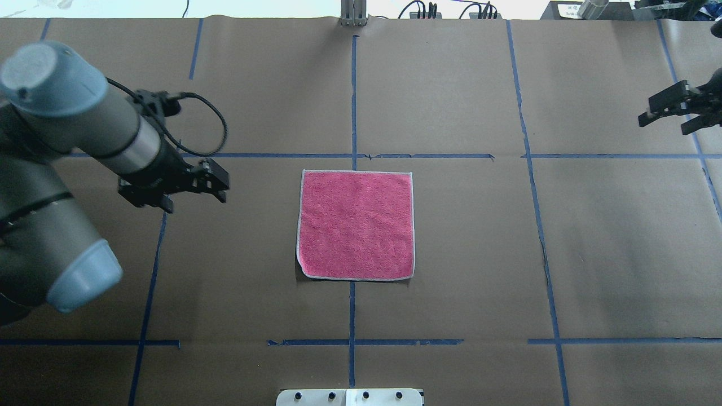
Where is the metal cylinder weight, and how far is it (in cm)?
(589, 9), 107.8 cm
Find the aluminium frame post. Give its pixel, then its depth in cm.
(353, 12), 98.9 cm
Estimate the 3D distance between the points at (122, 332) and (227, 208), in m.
0.306
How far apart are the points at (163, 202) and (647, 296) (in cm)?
92.7
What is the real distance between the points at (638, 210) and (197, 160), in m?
0.976
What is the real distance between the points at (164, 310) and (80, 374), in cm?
17.8
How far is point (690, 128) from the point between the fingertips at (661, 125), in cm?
4.7
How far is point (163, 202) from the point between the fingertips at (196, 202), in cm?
5.0
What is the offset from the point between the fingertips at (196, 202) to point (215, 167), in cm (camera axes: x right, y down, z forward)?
5.9, -5.2, -7.2
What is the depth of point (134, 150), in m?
0.471
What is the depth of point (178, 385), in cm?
72.7
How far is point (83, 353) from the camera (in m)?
0.738
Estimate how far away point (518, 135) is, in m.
0.922
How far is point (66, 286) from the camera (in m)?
0.404
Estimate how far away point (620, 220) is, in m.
0.851
